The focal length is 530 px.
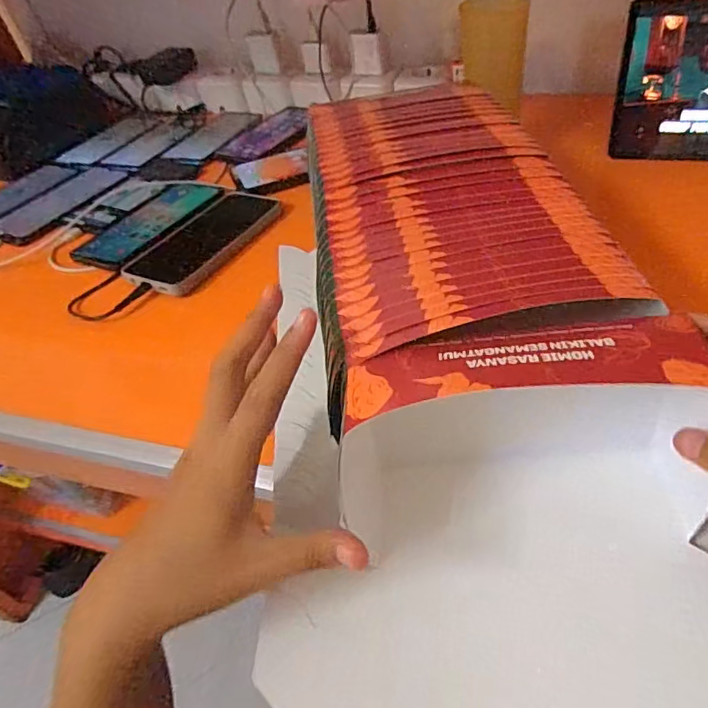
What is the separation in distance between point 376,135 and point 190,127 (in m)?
0.50

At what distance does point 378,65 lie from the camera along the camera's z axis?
0.74 metres

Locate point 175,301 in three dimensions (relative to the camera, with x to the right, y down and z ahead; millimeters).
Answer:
(-164, -53, 532)

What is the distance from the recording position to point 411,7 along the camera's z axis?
750 millimetres

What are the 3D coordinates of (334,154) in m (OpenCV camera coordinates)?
(-0.013, -0.156, 0.410)

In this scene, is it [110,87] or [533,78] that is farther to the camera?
[110,87]

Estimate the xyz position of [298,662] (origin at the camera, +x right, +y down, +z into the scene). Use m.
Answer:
(-0.025, 0.153, 0.286)

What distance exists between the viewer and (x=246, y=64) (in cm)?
80.5

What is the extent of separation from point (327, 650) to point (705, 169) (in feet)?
2.40

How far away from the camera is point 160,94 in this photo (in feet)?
2.88

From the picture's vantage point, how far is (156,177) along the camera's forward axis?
2.324 ft

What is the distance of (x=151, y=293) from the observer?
53.4 centimetres

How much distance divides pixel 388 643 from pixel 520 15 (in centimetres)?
57.7

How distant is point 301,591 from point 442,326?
0.17m

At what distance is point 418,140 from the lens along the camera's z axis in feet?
1.33

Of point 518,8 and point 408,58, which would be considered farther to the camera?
point 408,58

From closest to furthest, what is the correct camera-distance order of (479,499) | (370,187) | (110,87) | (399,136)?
(479,499) < (370,187) < (399,136) < (110,87)

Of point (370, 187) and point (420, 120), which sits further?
point (420, 120)

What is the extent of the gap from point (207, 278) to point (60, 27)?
28.26 inches

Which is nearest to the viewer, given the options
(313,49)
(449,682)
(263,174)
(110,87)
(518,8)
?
(449,682)

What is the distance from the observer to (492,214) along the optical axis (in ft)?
1.06

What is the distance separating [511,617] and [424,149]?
1.043ft

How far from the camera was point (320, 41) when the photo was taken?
0.73 metres
